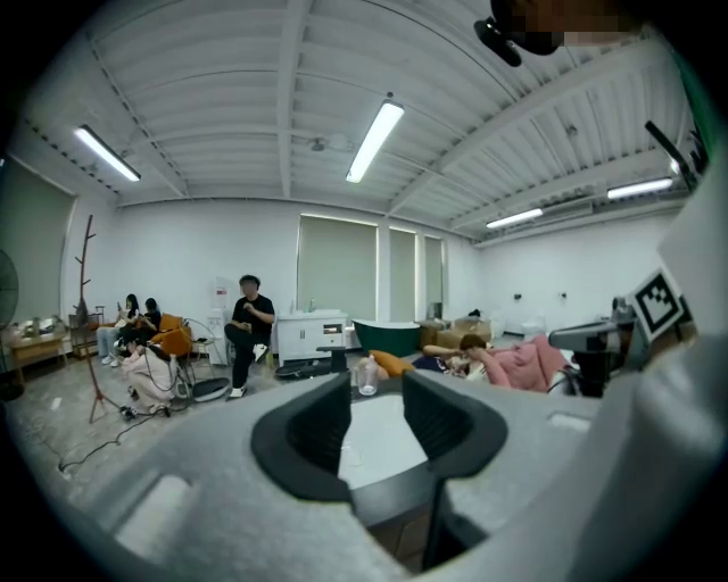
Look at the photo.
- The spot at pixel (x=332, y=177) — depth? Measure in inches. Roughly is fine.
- I'd say 90 in.
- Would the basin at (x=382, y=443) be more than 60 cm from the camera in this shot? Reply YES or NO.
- NO.
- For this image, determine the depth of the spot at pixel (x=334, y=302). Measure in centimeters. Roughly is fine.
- About 299 cm.
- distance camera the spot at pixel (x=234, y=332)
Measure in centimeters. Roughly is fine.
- Its depth is about 150 cm.
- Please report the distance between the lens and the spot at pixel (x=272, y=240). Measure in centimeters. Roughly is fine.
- Around 253 cm.
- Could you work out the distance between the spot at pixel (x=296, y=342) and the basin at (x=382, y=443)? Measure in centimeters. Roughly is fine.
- My estimate is 213 cm.
